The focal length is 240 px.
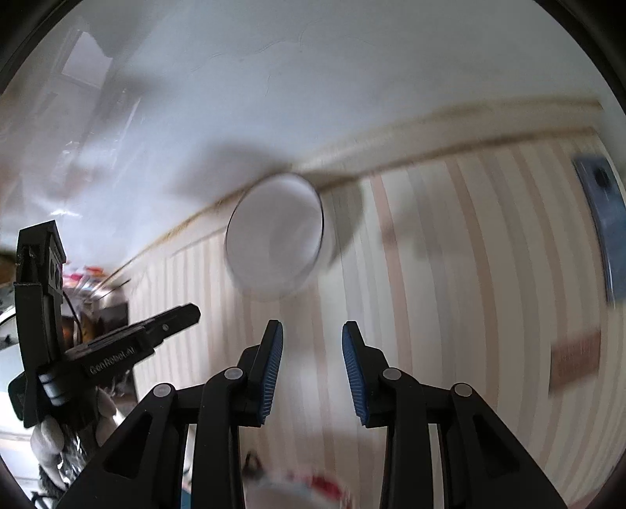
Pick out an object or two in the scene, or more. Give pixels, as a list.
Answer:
- brown label (575, 362)

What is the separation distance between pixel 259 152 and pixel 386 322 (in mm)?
199

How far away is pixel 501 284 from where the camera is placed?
0.519 feet

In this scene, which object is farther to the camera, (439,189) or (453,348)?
(439,189)

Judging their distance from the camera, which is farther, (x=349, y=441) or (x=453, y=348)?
(x=349, y=441)

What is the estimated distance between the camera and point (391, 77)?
13.5 cm

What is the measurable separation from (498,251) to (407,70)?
16.6 centimetres

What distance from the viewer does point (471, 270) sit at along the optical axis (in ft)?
0.57

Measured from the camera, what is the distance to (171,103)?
0.420ft

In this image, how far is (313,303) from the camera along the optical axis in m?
0.24

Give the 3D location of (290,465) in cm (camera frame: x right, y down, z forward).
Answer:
(-2.6, 25.3, 22.7)

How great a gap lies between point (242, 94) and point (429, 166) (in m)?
0.18

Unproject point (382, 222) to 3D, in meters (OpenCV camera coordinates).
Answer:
(0.066, -0.040, 0.218)

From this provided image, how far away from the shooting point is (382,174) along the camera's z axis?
22.2 cm

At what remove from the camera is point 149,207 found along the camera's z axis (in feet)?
0.86

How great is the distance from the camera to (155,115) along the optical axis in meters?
0.13

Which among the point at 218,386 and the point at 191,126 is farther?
the point at 191,126

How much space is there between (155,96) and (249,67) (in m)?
0.07
